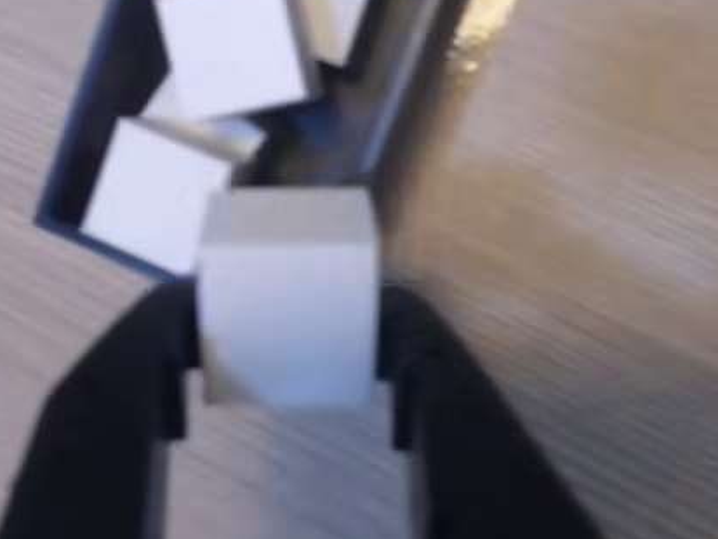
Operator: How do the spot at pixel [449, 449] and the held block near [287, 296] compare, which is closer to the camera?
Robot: spot at pixel [449, 449]
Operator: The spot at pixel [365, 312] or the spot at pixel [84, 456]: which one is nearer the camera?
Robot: spot at pixel [84, 456]
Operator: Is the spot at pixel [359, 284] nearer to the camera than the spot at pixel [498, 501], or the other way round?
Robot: spot at pixel [498, 501]
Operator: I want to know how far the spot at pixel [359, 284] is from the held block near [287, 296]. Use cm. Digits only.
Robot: 1.1
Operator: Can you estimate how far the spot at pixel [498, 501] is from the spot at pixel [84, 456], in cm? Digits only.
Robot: 4.8
